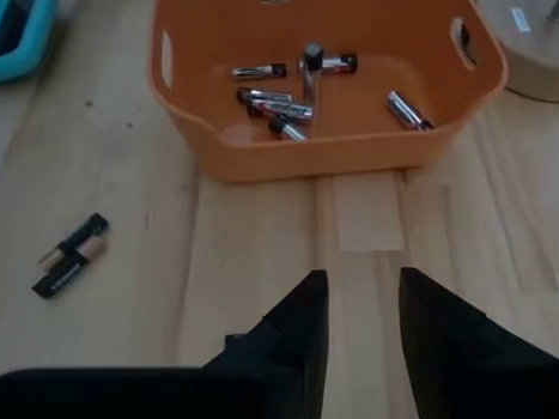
how much further does the gripper need to advance to be level with the orange plastic tray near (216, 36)
(A) 116mm
(B) 229mm
Answer: (B)
In which direction and by how much should the end effector translate sideways to align with the orange plastic tray?
(A) 87mm left
(B) 87mm right
Answer: (A)
For the hand to aim right at the orange plastic tray, up or down according to its camera?
(A) down
(B) up
Answer: (B)
